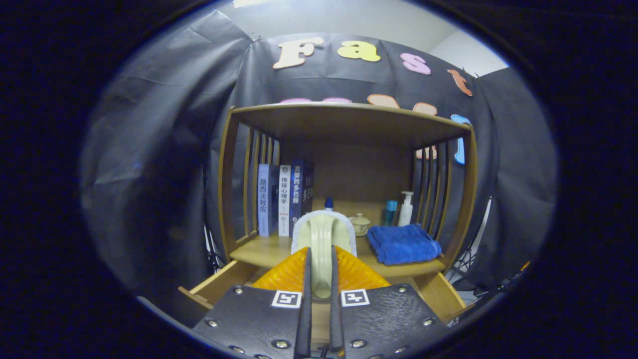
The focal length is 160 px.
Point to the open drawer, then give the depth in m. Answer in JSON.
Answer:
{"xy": [220, 283], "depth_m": 0.239}

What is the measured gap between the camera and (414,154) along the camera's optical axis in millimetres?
562

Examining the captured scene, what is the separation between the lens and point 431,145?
1.415ft

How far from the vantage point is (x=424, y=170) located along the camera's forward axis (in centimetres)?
48.3

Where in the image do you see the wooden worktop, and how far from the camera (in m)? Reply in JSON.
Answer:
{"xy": [258, 252], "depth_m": 0.360}

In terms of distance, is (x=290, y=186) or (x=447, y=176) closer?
(x=447, y=176)

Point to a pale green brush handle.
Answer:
(323, 244)

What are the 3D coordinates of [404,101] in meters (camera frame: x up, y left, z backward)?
(0.458, -0.385, -0.598)

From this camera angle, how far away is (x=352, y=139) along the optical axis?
0.532 m

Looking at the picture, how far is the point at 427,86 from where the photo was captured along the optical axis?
56.4 centimetres

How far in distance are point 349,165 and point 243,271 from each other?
547 mm

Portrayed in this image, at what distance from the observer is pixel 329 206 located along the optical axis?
1.763 ft

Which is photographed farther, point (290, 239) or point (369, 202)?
point (369, 202)

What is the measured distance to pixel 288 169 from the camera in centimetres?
47.4

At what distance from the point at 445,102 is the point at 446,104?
1.2 cm

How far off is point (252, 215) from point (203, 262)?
48.3 cm

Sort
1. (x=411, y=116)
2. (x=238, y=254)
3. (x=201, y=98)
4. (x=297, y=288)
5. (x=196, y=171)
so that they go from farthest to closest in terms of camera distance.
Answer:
1. (x=196, y=171)
2. (x=201, y=98)
3. (x=238, y=254)
4. (x=411, y=116)
5. (x=297, y=288)

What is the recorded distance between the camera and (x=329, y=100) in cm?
63.4

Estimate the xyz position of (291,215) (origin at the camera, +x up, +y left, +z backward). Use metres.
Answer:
(-0.100, 0.093, -0.481)

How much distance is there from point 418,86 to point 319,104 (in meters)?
0.710

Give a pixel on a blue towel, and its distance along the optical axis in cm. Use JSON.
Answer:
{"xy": [404, 243], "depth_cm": 35.1}

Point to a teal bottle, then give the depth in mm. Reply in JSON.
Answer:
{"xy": [390, 212], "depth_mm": 523}
